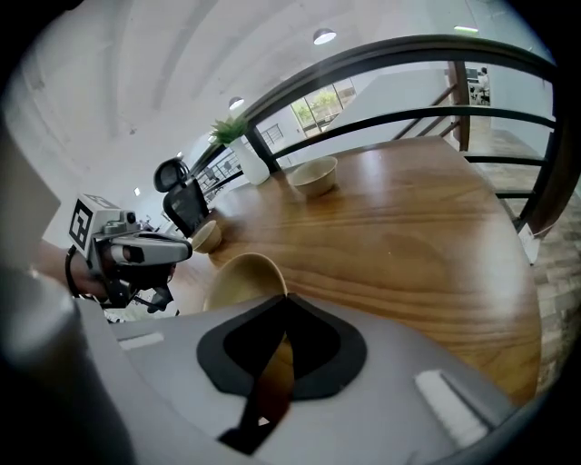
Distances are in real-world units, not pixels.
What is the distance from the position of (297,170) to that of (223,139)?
0.336 m

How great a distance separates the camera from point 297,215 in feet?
0.968

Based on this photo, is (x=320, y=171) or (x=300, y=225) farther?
(x=320, y=171)

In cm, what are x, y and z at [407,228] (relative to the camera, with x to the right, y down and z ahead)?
(16.5, 0.2, 15.3)

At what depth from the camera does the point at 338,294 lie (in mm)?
149

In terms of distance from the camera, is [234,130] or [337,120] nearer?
[234,130]

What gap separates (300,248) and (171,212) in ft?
2.536

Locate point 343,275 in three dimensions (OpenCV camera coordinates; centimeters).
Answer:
(7.2, 6.2, 16.2)

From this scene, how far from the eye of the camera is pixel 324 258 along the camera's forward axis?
7.60 inches

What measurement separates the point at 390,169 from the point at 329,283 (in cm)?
27.4

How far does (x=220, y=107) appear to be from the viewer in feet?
13.206

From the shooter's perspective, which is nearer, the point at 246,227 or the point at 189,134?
the point at 246,227

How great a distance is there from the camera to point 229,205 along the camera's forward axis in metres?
0.613

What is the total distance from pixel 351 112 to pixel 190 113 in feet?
17.367

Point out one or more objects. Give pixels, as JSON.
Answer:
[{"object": "dark railing", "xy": [408, 54]}]

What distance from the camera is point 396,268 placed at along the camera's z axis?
13.2 centimetres

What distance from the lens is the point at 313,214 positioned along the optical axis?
270 millimetres

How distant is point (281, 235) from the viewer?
10.85 inches
